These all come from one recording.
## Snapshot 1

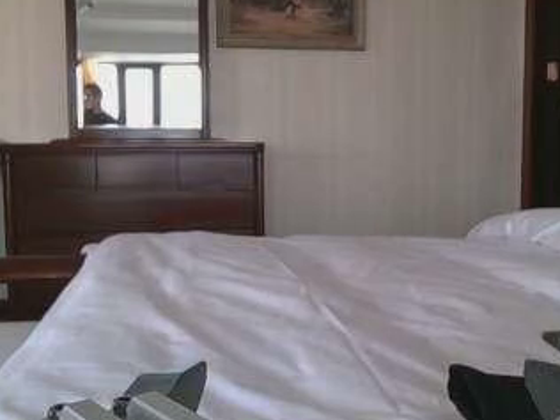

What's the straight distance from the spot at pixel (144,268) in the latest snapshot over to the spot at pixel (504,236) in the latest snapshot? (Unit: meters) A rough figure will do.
1.0 m
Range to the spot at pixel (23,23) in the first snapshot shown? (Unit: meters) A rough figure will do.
3.6 m
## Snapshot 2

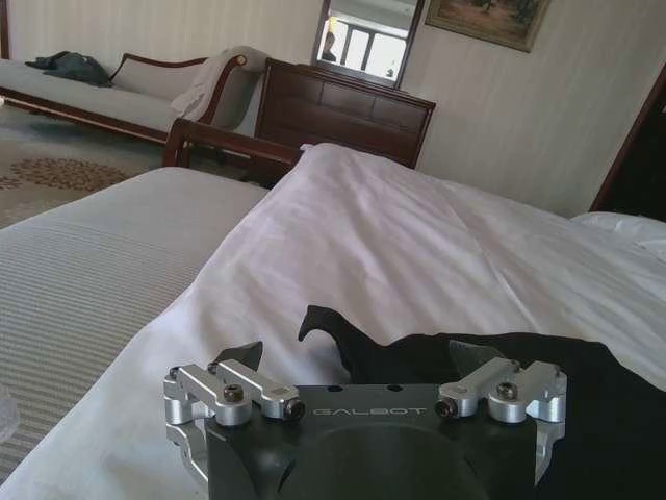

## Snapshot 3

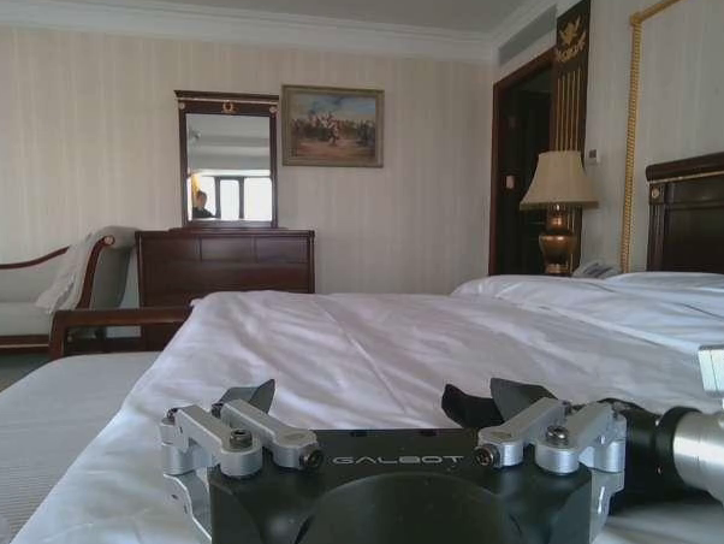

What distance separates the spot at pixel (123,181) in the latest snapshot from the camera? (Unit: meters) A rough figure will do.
3.5 m
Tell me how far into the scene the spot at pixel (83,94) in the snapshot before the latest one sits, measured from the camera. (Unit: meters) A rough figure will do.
2.7 m
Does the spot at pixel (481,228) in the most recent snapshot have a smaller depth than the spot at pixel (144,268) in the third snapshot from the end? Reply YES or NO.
NO
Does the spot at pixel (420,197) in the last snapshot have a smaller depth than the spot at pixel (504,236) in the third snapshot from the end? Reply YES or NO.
NO
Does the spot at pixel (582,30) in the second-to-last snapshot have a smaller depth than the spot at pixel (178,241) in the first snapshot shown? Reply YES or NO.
NO
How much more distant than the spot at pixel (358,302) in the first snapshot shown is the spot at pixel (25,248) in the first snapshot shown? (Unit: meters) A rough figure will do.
2.2 m
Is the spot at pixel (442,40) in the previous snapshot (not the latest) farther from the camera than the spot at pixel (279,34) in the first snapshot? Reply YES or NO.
NO
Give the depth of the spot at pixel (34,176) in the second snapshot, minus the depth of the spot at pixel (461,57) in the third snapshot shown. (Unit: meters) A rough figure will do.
-1.8 m
